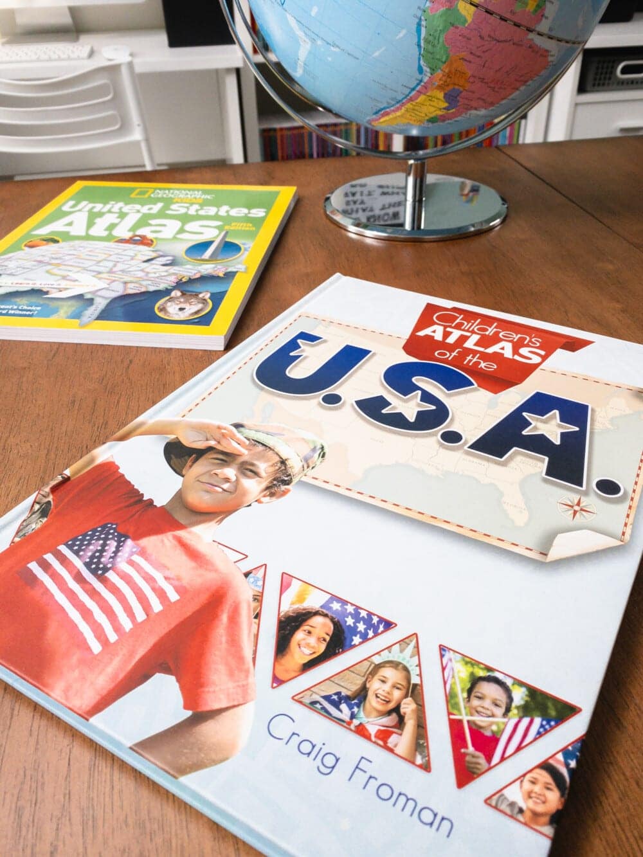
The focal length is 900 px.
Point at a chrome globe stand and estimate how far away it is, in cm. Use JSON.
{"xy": [415, 206], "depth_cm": 83.0}
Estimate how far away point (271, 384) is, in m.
0.587
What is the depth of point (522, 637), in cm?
42.7
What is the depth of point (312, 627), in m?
0.434
